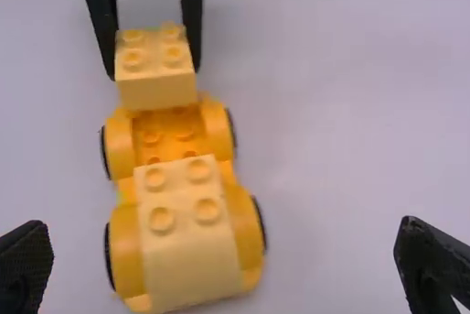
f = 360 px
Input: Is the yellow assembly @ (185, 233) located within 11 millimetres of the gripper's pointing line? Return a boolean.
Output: false
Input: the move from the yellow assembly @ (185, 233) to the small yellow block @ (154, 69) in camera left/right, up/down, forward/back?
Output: left: 15 millimetres, then up: 59 millimetres, then forward: 24 millimetres
